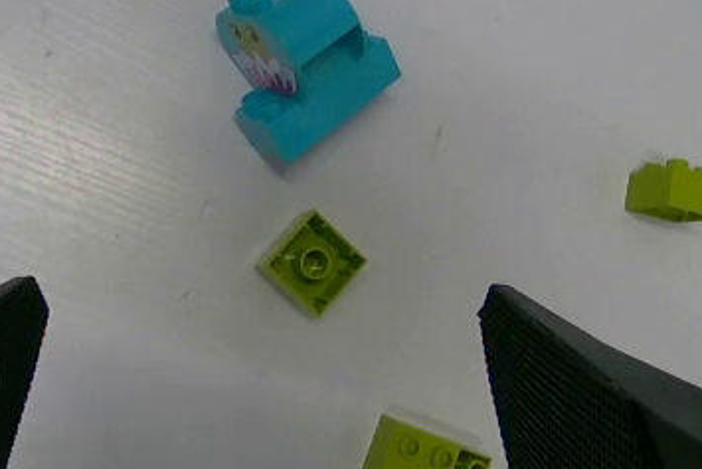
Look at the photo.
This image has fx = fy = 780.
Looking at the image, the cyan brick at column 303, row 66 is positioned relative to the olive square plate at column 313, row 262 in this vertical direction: up.
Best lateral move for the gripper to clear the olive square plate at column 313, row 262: left.
